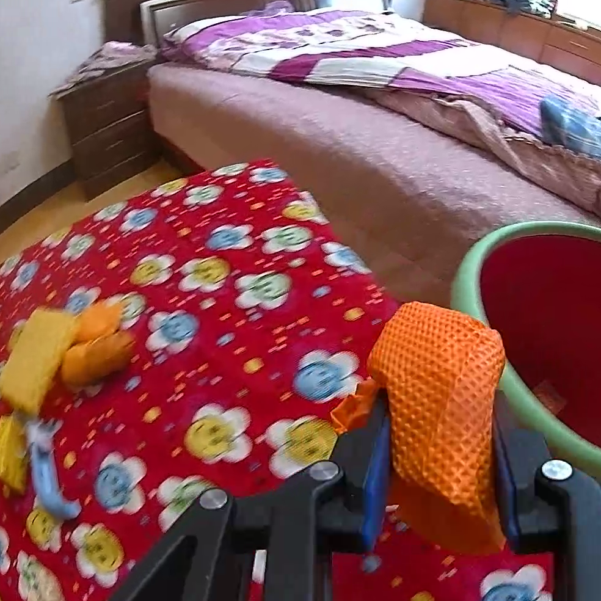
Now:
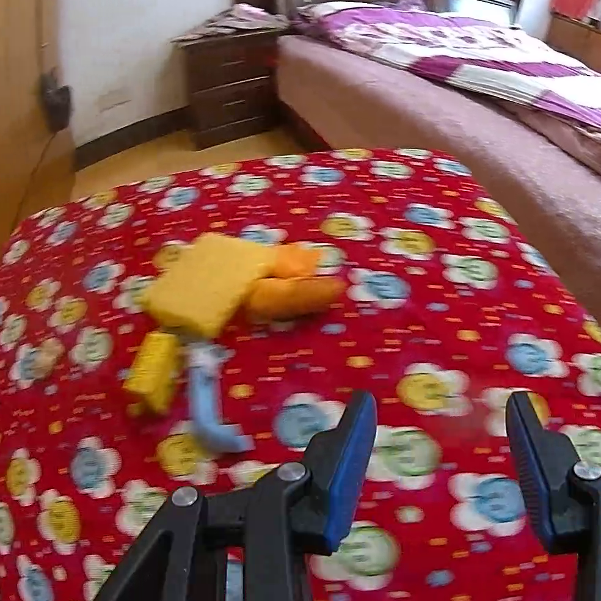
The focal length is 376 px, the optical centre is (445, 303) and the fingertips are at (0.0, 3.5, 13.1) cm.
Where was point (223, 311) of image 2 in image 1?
[41, 386]
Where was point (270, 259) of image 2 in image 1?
[76, 326]
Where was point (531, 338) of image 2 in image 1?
[323, 355]
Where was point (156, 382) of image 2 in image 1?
[5, 465]
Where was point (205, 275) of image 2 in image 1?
[28, 355]
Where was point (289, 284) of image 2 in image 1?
[86, 349]
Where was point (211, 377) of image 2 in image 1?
[46, 451]
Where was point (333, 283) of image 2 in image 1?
[124, 337]
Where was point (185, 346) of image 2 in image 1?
[25, 426]
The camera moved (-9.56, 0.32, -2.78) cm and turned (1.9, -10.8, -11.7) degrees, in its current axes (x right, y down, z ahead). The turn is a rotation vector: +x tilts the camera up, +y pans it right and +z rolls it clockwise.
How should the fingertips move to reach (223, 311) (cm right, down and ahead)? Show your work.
Same point in image 1: (41, 386)
Lens distortion: too large to triangulate
Depth by eye ≈ 18.7 cm
Right of the camera ≈ -12.7 cm
Down from the camera ≈ 0.4 cm
From the fingertips = (right, down, depth) - fingertips = (-12.7, 0.4, 18.7) - (0.0, 3.5, 13.1) = (-12.7, -3.1, 5.6) cm
Between the fingers? no
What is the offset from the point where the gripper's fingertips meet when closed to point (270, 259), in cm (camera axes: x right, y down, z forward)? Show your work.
Same point in image 1: (76, 326)
Lens distortion: too large to triangulate
Depth by eye ≈ 22.2 cm
Right of the camera ≈ -11.2 cm
Down from the camera ≈ -2.8 cm
From the fingertips = (right, down, depth) - fingertips = (-11.2, -2.8, 22.2) - (0.0, 3.5, 13.1) = (-11.2, -6.3, 9.1) cm
Between the fingers? no
